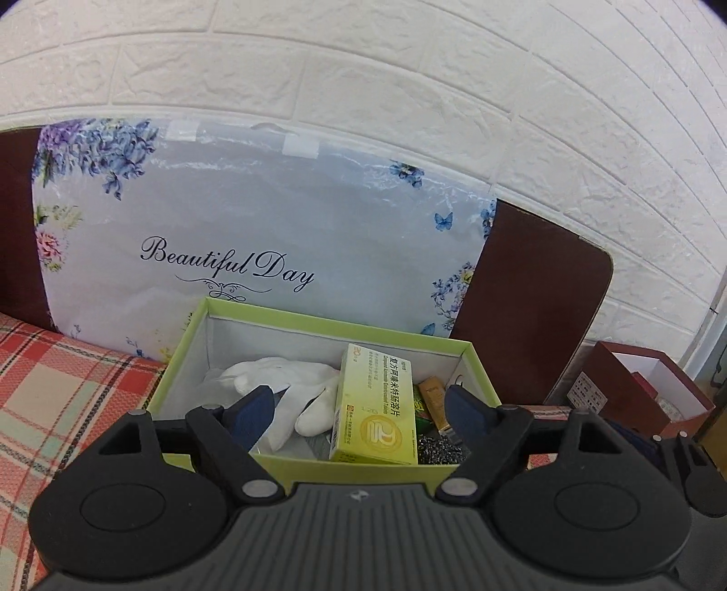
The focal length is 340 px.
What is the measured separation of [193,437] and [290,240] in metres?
0.227

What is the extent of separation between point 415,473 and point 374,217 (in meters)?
0.207

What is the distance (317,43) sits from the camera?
225mm

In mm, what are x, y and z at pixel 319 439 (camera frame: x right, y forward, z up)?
(-32, 262, -108)

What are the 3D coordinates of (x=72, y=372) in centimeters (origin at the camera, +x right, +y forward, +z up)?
(-30.9, 26.4, -7.0)

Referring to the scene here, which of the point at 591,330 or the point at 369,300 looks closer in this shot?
the point at 369,300

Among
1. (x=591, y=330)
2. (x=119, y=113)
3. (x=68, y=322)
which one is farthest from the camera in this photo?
(x=591, y=330)

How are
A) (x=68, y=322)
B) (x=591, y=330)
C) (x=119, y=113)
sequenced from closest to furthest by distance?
1. (x=119, y=113)
2. (x=68, y=322)
3. (x=591, y=330)

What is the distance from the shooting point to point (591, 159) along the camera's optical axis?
0.291 metres

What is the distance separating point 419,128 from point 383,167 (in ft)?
0.182

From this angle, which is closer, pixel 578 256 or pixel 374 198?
pixel 374 198

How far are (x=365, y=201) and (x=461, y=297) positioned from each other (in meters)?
0.140

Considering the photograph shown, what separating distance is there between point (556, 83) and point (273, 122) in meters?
0.290

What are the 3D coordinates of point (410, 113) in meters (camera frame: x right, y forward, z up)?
(0.046, 0.265, 0.174)

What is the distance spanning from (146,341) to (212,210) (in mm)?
176

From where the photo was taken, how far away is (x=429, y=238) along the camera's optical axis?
300 millimetres

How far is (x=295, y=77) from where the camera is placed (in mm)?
239

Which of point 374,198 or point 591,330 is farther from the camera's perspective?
point 591,330

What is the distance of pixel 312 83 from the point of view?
0.244m

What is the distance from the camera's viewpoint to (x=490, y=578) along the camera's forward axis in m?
0.036

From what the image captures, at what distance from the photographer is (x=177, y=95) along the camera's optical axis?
23.0cm

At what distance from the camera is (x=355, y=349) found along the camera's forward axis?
318 mm

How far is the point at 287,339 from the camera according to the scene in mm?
323
